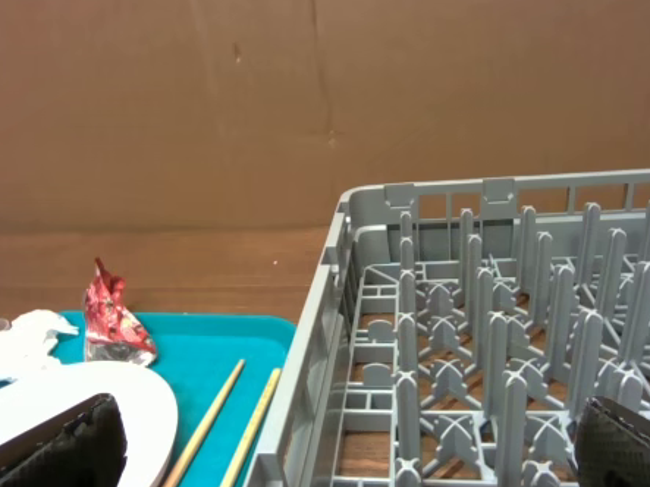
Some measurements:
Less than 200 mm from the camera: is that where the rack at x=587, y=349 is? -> Nope
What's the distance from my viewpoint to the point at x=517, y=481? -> 248 mm
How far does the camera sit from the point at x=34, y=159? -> 719 mm
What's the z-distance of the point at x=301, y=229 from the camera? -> 655 mm
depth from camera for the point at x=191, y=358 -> 420 mm
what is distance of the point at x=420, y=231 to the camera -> 479 mm
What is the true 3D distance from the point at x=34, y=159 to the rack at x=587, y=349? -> 758 mm
